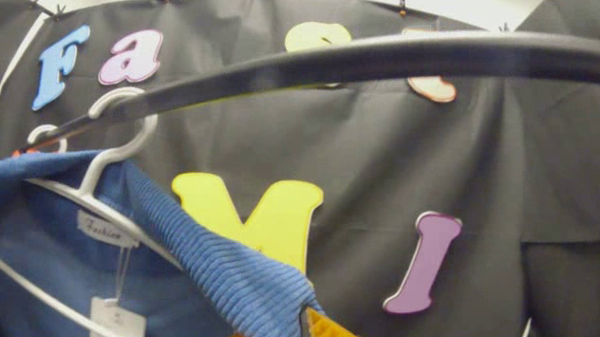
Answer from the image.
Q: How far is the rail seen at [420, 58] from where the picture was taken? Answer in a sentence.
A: From where the picture was taken, the rail seen at [420, 58] is about 9 cm away.
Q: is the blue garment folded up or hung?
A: It's hanging on a white hanger.
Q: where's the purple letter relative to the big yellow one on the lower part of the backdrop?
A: to the right of it
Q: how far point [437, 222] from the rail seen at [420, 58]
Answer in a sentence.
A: From point [437, 222] to the rail seen at [420, 58] it is 66 cm.
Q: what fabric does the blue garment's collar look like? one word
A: Corduroy
